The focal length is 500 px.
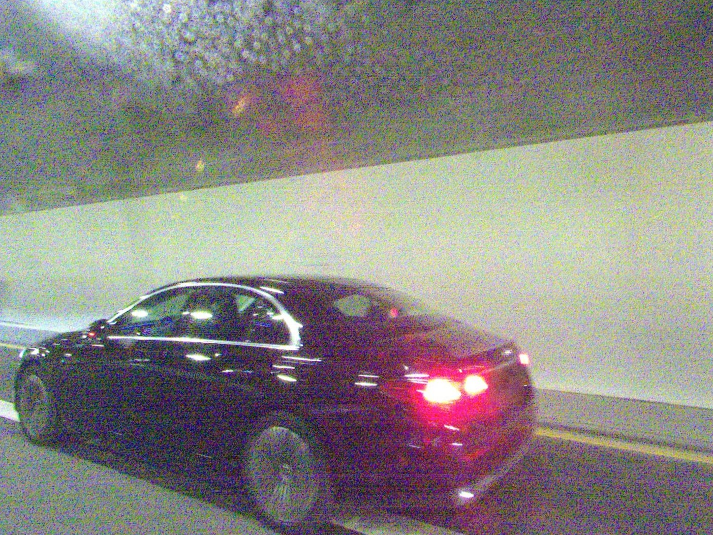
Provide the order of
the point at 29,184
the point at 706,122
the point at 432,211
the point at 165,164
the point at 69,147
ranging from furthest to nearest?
the point at 29,184 > the point at 69,147 > the point at 165,164 > the point at 432,211 > the point at 706,122

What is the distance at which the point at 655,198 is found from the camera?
18.5 ft

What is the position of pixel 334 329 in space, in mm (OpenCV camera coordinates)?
(-130, 349, 2937)

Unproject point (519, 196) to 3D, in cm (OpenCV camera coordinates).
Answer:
(214, -90, 647)

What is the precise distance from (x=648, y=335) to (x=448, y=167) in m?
3.22

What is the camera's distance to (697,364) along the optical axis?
17.4 ft

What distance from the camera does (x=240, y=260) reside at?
9.53 meters

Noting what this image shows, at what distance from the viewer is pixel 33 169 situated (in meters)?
12.6

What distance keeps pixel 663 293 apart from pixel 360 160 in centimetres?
442

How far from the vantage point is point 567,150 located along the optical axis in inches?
237

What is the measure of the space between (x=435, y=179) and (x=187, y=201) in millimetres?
5391

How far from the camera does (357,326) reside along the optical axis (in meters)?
2.88

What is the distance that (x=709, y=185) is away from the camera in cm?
532

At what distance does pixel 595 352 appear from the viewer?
19.3ft

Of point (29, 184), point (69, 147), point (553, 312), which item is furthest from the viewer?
point (29, 184)

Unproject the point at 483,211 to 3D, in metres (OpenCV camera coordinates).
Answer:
(1.74, -0.74, 6.78)

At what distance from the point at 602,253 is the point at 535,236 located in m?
0.83

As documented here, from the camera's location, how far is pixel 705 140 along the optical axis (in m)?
5.24

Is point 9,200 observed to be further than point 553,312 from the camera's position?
Yes

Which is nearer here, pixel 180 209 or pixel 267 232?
pixel 267 232

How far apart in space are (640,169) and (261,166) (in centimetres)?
584

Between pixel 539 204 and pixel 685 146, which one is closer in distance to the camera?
pixel 685 146

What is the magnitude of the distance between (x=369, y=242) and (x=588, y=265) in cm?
323
